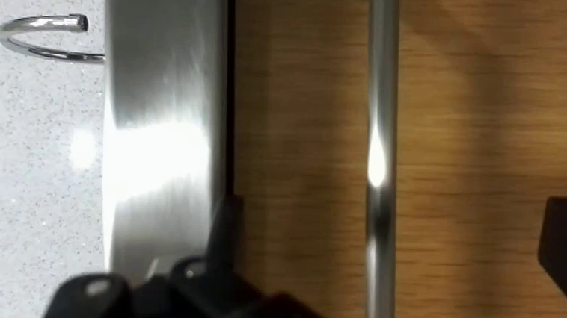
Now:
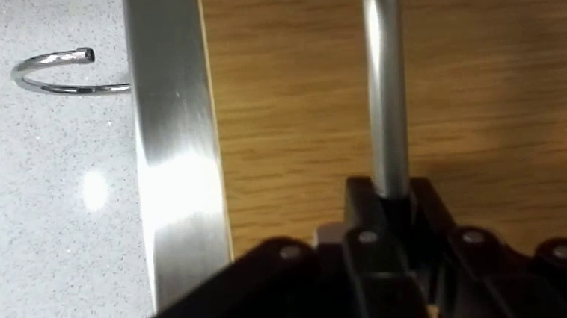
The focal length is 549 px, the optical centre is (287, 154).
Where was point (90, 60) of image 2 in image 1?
[82, 28]
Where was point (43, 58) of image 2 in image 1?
[33, 20]
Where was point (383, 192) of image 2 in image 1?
moved
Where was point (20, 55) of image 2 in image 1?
[11, 10]
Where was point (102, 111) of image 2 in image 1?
[93, 81]
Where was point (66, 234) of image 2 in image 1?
[42, 206]
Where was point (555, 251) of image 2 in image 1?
on the gripper
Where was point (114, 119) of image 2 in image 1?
[106, 90]
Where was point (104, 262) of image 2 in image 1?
[80, 239]
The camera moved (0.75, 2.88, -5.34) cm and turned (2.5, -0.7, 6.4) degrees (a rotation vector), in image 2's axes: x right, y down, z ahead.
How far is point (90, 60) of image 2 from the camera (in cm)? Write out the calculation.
In image 1: (82, 28)
Lens distortion: small
With the camera's turn undone = (82, 28) rotated by (-2.5, 0.7, -6.4) degrees = (80, 76)
Disparity in y = 76 - 60 = 16 px
Pixels from centre = 76 - 154 = -78 px
Depth = (focal length * move down - pixels from centre * move ahead) / disparity = (549 * 2.88 - (-78) * (-5.34)) / 16 = (1581.12 - 416.52) / 16 = 1164.6 / 16 = 72.8 cm
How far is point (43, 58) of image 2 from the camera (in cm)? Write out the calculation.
In image 1: (33, 20)
Lens distortion: small
With the camera's turn undone = (33, 20) rotated by (-2.5, 0.7, -6.4) degrees = (31, 74)
Disparity in y = 74 - 58 = 16 px
Pixels from centre = 74 - 154 = -80 px
Depth = (focal length * move down - pixels from centre * move ahead) / disparity = (549 * 2.88 - (-80) * (-5.34)) / 16 = (1581.12 - 427.2) / 16 = 1153.92 / 16 = 72.1 cm
